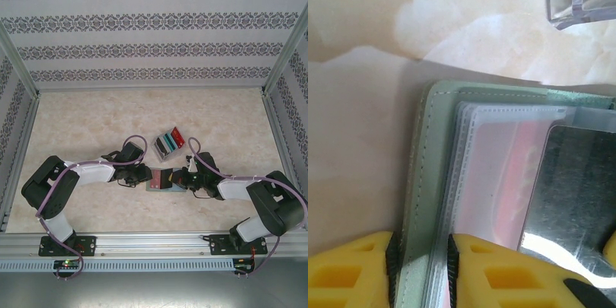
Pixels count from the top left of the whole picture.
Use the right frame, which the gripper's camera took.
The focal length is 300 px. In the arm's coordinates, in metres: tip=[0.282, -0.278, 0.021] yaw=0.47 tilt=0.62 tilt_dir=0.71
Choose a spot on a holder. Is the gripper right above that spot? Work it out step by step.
Holder: at (429, 181)
Where the gripper would land: (422, 246)
Error right in the picture: about 0.004 m
Error up in the picture: about 0.021 m
Picture right, in the arm's axes = (cos(yaw), sin(yaw)) = (cos(0.47), sin(0.47)) = (0.892, 0.453)
Picture up, in the arm's axes = (-sin(yaw), cos(yaw)) = (-0.453, 0.892)
Move = error right * picture right + error up * picture up = 0.004 * (0.892, 0.453) + 0.021 * (-0.453, 0.892) = (-0.006, 0.021) m
New position = tip + move = (0.282, -0.278) + (-0.006, 0.021) = (0.276, -0.257) m
Distance to move = sqrt((-0.006)^2 + 0.021^2) = 0.022 m
Lined up (within 0.02 m)? 0.022 >= 0.02, so no
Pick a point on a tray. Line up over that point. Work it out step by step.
Tray: at (578, 6)
Where the gripper would land: (422, 246)
Error right in the picture: about 0.063 m
Error up in the picture: about 0.073 m
Picture right, in the arm's axes = (cos(yaw), sin(yaw)) = (cos(0.47), sin(0.47)) = (0.892, 0.453)
Picture up, in the arm's axes = (-sin(yaw), cos(yaw)) = (-0.453, 0.892)
Move = error right * picture right + error up * picture up = 0.063 * (0.892, 0.453) + 0.073 * (-0.453, 0.892) = (0.023, 0.094) m
New position = tip + move = (0.282, -0.278) + (0.023, 0.094) = (0.305, -0.184) m
Distance to move = sqrt(0.023^2 + 0.094^2) = 0.097 m
Lined up before moving (within 0.02 m)? 0.097 >= 0.02, so no
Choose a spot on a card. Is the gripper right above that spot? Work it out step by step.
Card: at (593, 189)
Where the gripper would land: (422, 246)
Error right in the picture: about 0.073 m
Error up in the picture: about 0.005 m
Picture right, in the arm's axes = (cos(yaw), sin(yaw)) = (cos(0.47), sin(0.47)) = (0.892, 0.453)
Picture up, in the arm's axes = (-sin(yaw), cos(yaw)) = (-0.453, 0.892)
Move = error right * picture right + error up * picture up = 0.073 * (0.892, 0.453) + 0.005 * (-0.453, 0.892) = (0.063, 0.038) m
New position = tip + move = (0.282, -0.278) + (0.063, 0.038) = (0.345, -0.240) m
Distance to move = sqrt(0.063^2 + 0.038^2) = 0.074 m
Lined up (within 0.02 m)? 0.074 >= 0.02, so no
